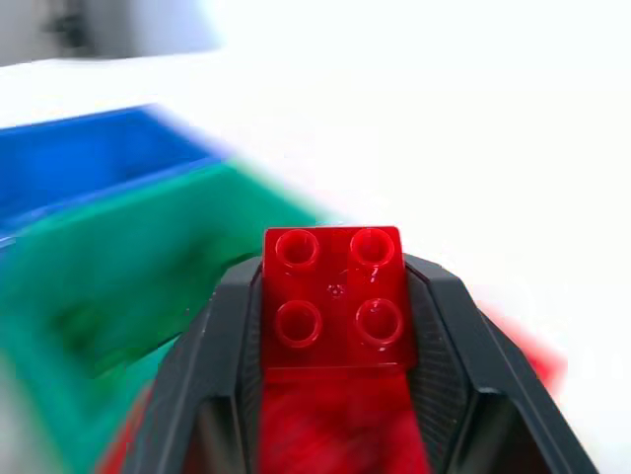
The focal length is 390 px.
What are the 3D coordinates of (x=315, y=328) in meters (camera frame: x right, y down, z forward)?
(0.001, 0.018, 0.077)

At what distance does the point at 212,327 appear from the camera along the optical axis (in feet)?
0.21

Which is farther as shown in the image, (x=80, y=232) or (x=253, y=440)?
(x=80, y=232)

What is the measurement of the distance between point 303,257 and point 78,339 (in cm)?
18.9

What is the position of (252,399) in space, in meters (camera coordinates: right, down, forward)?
(-0.009, 0.026, 0.063)

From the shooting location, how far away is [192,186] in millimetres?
245

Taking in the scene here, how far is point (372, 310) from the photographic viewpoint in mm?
78

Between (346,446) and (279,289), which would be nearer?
(279,289)

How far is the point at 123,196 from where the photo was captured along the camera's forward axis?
22.1cm

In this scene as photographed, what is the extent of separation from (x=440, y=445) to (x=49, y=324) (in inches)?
8.32

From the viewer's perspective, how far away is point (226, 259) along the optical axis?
0.886 ft

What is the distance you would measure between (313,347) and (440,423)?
26 millimetres

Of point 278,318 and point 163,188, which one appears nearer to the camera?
point 278,318

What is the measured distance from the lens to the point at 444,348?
63 mm

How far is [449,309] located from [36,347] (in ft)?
0.66

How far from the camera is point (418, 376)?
0.245 feet

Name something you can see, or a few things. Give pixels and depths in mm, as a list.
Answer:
- red block (336, 295): 81 mm

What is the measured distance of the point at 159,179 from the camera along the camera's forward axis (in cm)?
23.9
